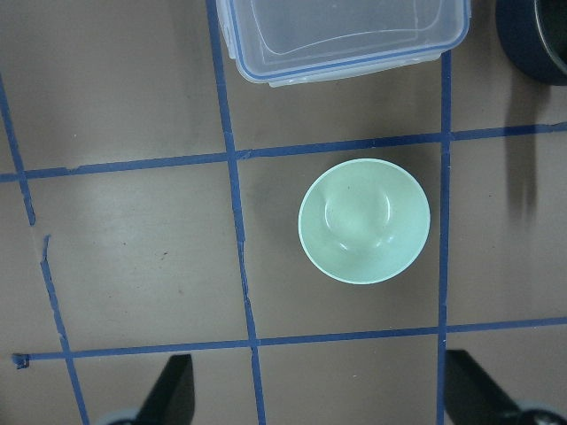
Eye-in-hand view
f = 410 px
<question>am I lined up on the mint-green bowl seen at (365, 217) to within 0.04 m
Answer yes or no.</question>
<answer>No</answer>
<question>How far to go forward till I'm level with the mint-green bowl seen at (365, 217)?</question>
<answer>317 mm</answer>
